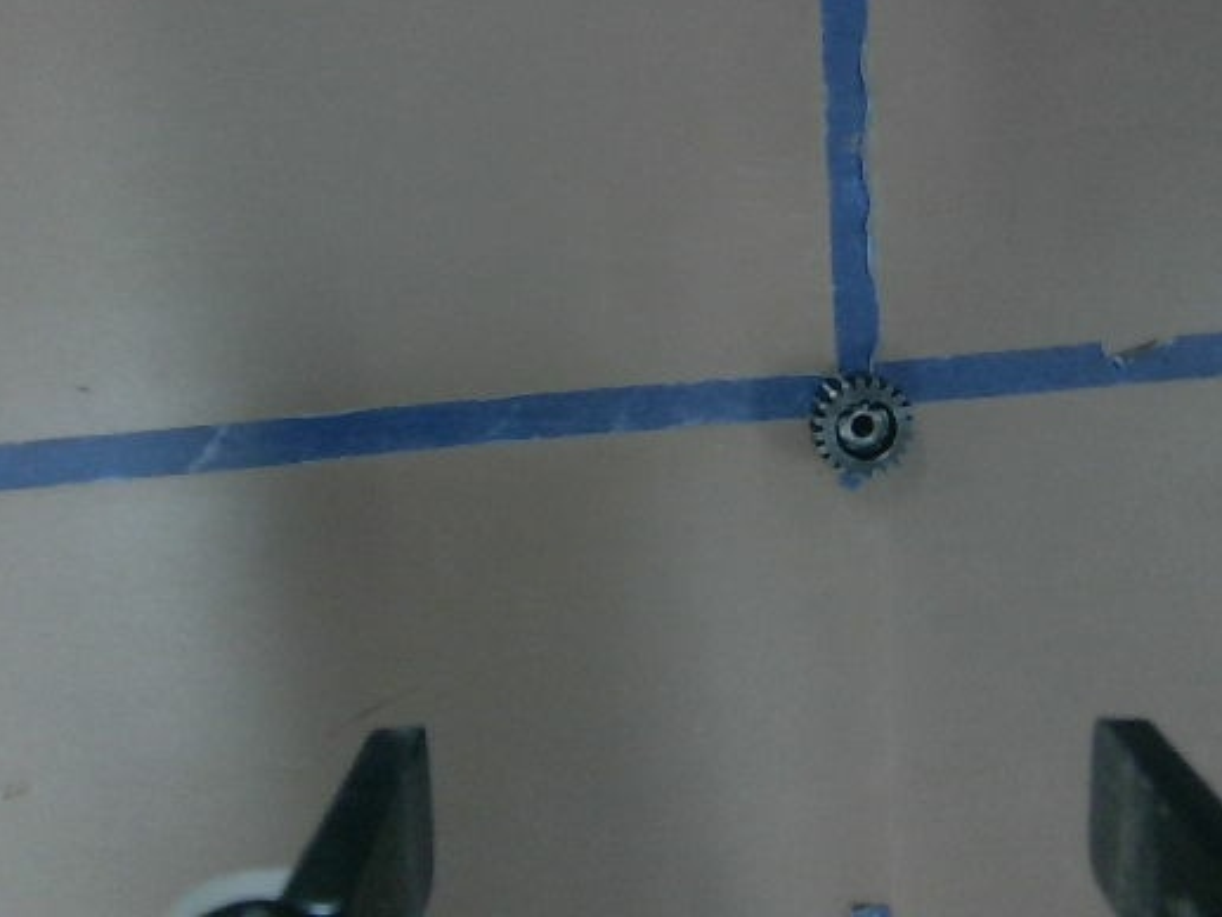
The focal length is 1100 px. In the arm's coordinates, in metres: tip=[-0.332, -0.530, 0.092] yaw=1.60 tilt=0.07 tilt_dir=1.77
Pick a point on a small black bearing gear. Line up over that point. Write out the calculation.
Small black bearing gear: at (863, 414)
Going straight down, the gripper lands at: (701, 572)
Offset right in the picture ≈ 0.036 m
Offset up in the picture ≈ 0.036 m
Picture right, in the arm's axes = (cos(yaw), sin(yaw)) = (cos(1.60), sin(1.60)) = (-0.029, 1.000)
Picture up, in the arm's axes = (-sin(yaw), cos(yaw)) = (-1.000, -0.029)
Move = offset right × picture right + offset up × picture up = 0.036 × (-0.029, 1.000) + 0.036 × (-1.000, -0.029) = (-0.037, 0.035) m
Goal = tip + move = (-0.332, -0.530) + (-0.037, 0.035) = (-0.369, -0.495) m
Length of the move = √((-0.037)² + 0.035²) = 0.051 m
Lined up before the move (within 0.02 m)? 0.051 ≥ 0.02, so no
